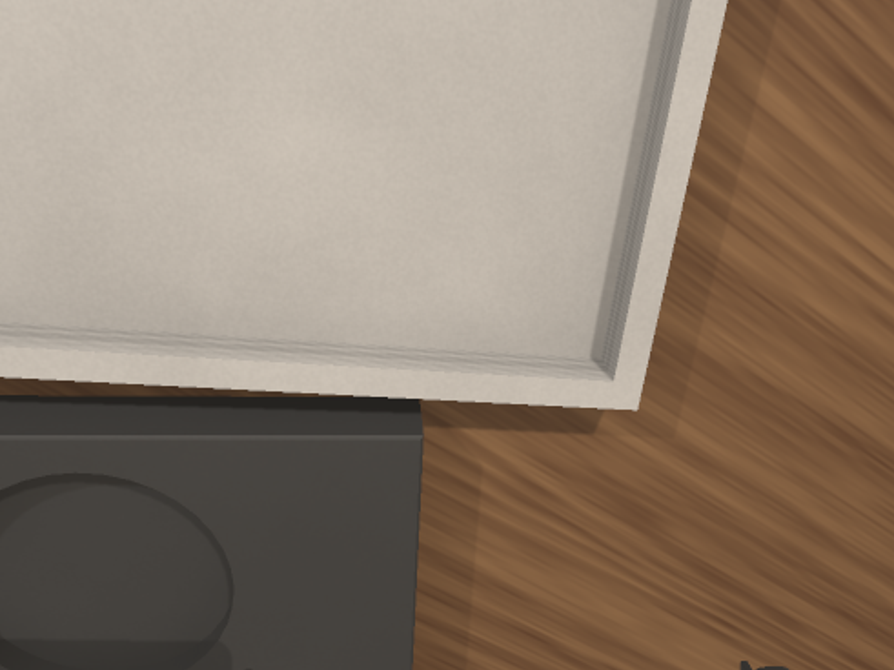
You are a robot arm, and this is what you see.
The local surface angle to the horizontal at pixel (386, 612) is 0°.
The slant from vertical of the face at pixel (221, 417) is 0°.
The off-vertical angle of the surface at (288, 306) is 90°.
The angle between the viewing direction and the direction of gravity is 25°.
